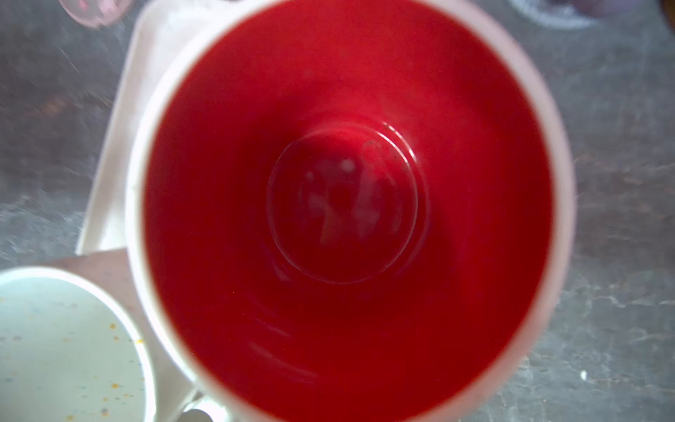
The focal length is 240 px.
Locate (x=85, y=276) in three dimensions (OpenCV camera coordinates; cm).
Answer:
(-9.1, 2.5, 8.7)

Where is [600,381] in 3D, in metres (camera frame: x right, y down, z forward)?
(0.192, 0.119, 0.170)

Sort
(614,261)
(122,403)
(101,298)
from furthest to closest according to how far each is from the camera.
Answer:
(614,261) → (122,403) → (101,298)

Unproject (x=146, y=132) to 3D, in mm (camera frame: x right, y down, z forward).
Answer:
(-36, -13, 46)

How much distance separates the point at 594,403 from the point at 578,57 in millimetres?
235

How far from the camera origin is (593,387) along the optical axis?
6.70 inches

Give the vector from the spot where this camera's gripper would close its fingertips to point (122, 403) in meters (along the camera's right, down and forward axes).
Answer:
(-0.112, 0.049, 0.032)

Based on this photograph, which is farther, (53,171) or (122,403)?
(53,171)

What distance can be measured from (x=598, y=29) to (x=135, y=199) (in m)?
0.289

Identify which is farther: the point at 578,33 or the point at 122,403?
the point at 578,33

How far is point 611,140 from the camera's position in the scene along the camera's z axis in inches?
6.75

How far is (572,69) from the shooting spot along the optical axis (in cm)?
17.3

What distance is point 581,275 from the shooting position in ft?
0.563

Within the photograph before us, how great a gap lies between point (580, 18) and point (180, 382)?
314mm

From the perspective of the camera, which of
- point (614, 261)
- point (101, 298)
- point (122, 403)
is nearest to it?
point (101, 298)

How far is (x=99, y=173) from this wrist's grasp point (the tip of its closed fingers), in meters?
0.203

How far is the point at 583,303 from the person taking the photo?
0.171 meters

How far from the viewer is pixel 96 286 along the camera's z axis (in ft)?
0.282

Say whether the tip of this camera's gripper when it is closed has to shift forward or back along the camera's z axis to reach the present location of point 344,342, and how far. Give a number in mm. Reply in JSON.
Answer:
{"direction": "back", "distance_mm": 21}

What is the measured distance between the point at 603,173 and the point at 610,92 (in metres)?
0.056

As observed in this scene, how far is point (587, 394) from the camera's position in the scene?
6.71 inches

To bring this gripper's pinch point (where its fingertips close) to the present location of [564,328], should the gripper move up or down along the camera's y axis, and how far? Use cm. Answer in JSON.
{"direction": "down", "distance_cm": 3.3}

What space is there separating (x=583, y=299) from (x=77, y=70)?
42.1 cm

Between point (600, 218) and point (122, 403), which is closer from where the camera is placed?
point (122, 403)

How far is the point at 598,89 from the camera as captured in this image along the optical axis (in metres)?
0.172

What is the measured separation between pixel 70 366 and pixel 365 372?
16.6 cm

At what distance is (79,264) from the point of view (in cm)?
8.9
